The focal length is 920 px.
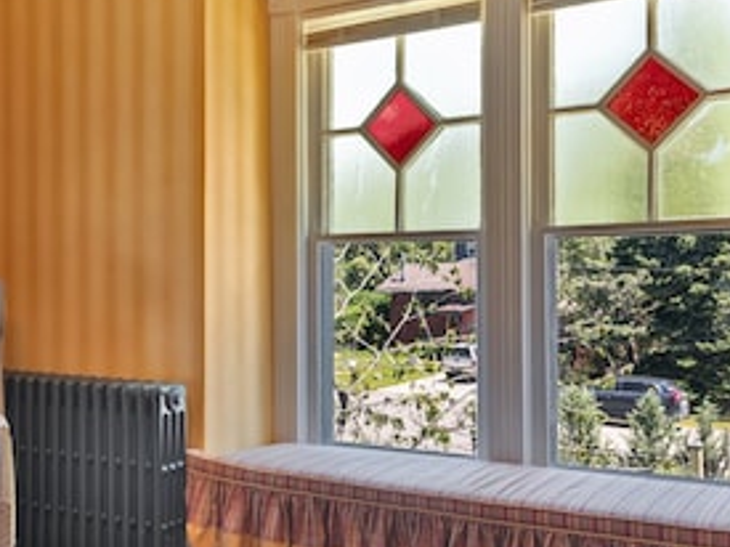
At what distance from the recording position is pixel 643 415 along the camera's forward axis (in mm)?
2874

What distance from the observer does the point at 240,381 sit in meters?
3.17

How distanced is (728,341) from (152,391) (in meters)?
1.73

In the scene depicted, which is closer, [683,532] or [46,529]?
[683,532]

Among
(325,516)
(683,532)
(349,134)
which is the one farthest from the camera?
(349,134)

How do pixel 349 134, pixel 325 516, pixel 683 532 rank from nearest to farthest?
pixel 683 532 < pixel 325 516 < pixel 349 134

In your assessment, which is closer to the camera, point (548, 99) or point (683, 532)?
point (683, 532)

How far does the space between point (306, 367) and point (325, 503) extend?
0.67 m

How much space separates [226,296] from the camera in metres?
3.11

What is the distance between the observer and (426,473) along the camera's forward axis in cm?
279

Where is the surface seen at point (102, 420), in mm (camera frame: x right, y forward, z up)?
(-881, 2973, -492)

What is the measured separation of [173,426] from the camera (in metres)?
2.94

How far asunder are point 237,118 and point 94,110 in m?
0.53

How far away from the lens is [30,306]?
3.34 metres

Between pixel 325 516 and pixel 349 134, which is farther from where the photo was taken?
pixel 349 134

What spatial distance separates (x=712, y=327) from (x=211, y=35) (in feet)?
5.92

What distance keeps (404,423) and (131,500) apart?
3.14 feet

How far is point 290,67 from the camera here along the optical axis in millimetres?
3292

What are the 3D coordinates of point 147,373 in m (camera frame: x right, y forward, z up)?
(-0.76, 3.11, -0.35)

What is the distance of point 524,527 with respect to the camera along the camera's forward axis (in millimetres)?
2479

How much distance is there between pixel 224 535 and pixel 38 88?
1.77m

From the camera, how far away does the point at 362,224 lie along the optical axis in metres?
3.26

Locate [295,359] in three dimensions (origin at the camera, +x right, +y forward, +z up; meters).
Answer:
(-0.26, 3.28, -0.31)
